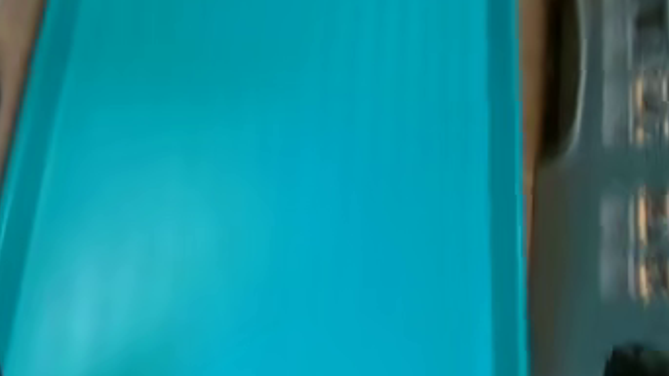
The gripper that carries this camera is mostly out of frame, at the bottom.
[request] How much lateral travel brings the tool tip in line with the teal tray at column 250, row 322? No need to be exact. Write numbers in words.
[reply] Twenty-six millimetres left
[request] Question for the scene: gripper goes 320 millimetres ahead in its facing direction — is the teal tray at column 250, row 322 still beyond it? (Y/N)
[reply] N
